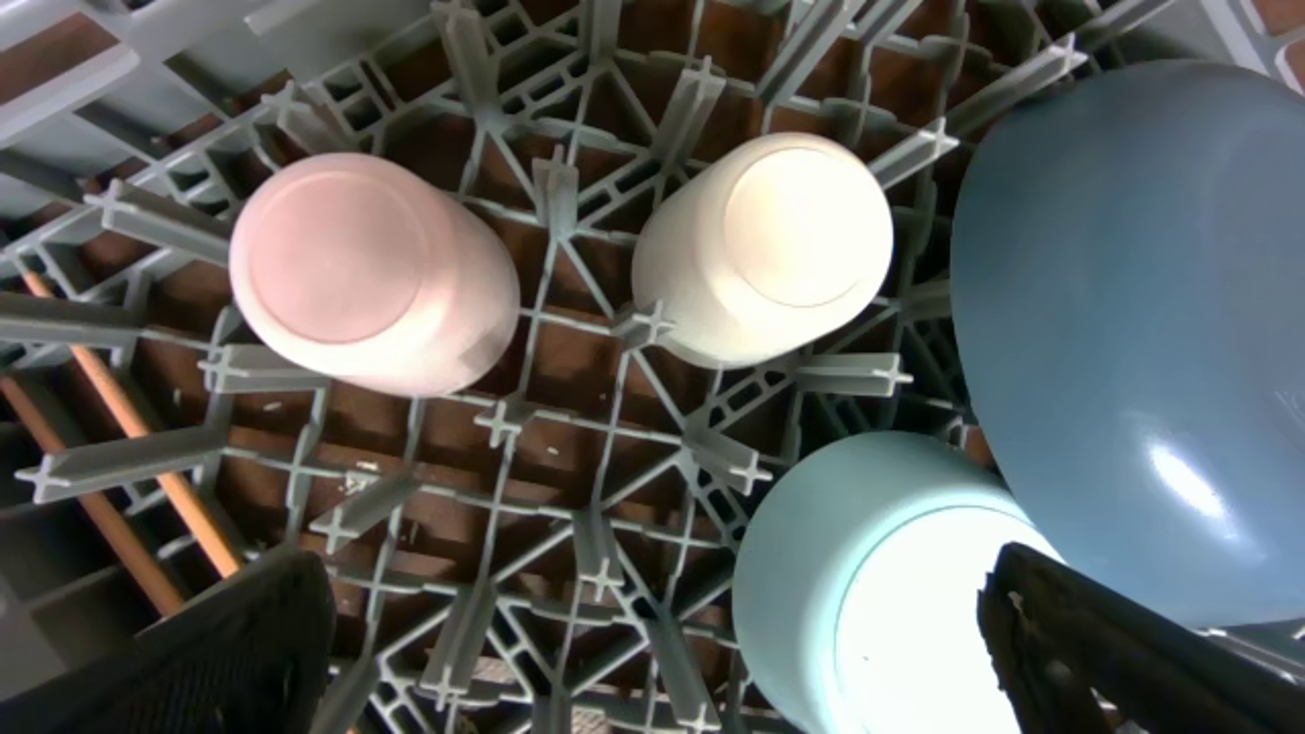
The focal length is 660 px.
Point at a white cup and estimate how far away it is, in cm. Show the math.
Pixel: (763, 253)
Edge pixels: (712, 165), (813, 339)
Size in pixels = √((813 - 712)² + (339 - 165)²) = 201 px
True size ≈ 5.6 cm
Depth = focal length × true size / size in pixels = 660 × 5.6 / 201 = 18.4 cm
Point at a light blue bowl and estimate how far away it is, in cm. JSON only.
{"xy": [1130, 225], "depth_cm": 18.6}
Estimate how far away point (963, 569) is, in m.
0.197
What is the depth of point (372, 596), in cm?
24.7
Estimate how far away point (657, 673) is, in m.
0.266
